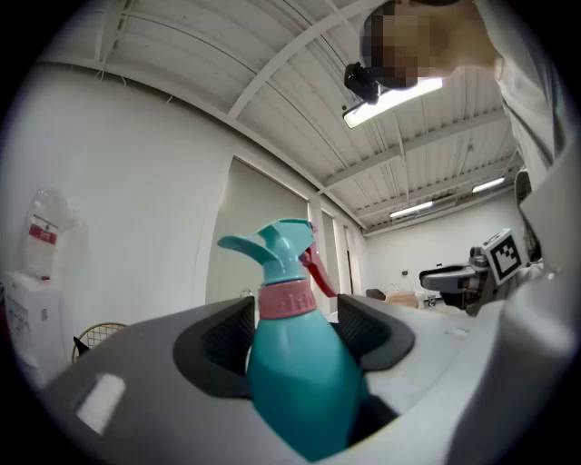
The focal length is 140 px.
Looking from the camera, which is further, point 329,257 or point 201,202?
point 329,257

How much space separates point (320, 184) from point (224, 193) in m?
1.650

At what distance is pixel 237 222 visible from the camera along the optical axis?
1380mm

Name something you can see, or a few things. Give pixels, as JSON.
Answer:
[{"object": "spray bottle", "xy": [299, 364]}]

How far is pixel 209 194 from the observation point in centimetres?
109.6

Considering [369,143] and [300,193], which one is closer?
[369,143]

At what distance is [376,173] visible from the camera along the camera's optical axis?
2.247 metres

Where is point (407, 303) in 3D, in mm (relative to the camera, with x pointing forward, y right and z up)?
(1766, 1983, -1248)

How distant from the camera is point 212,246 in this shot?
1121 mm

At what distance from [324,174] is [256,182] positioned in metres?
1.298

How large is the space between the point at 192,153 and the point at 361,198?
131.35 inches

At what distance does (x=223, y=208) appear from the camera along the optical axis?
1.300 metres

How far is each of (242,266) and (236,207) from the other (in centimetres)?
63.1

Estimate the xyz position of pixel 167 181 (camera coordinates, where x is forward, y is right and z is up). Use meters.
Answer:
(0.833, -0.980, 0.396)

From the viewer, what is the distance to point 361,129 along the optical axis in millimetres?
1482

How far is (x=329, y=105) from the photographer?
4.035 ft

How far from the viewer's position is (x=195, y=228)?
95.3 centimetres

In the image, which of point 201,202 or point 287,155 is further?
point 287,155
